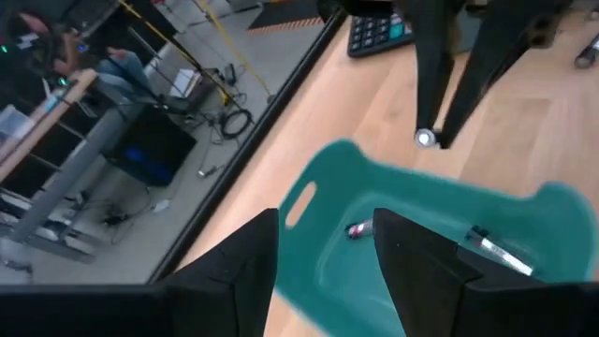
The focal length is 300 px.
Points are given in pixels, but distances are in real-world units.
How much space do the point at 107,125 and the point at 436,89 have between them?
2653 mm

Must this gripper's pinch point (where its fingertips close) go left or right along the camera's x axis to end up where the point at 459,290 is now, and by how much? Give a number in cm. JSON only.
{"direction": "right", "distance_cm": 2.1}

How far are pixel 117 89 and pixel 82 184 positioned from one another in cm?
104.8

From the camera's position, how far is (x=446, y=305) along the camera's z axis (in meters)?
0.064

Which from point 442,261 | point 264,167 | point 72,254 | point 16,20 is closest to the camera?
point 442,261

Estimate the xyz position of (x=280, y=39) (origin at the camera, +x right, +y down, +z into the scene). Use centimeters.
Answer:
(-19.4, -118.5, 272.2)

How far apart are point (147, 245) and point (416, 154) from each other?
7.140 feet

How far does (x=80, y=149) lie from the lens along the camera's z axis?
2.266 m

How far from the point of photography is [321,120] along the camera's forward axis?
0.443 meters

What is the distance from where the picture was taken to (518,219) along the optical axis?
8.40 inches

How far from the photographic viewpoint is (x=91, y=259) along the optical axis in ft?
7.811

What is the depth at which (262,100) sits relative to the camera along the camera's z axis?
2321 millimetres

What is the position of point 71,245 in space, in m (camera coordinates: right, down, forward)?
(-1.922, 0.620, 2.502)

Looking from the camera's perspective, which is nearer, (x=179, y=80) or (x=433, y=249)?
(x=433, y=249)

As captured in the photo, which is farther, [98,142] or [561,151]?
[98,142]

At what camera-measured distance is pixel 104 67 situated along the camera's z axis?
227.9cm

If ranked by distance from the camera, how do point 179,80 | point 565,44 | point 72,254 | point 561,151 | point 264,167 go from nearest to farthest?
point 561,151 < point 565,44 < point 264,167 < point 72,254 < point 179,80

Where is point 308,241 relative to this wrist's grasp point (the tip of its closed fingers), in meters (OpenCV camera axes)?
(-0.004, 0.049, 0.188)

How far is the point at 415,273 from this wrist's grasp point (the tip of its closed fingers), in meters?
0.038

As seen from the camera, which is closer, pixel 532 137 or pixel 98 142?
pixel 532 137

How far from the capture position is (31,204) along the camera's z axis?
2.176 m

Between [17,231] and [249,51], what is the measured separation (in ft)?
7.724

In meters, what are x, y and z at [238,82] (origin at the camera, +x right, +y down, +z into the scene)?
(-0.576, -0.801, 2.740)

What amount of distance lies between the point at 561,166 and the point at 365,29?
0.337 meters

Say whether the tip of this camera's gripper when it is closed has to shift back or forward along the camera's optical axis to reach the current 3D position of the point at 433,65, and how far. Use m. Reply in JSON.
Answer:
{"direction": "forward", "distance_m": 0.056}

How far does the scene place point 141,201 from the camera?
8.041 feet

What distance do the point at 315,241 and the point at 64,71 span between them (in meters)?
2.642
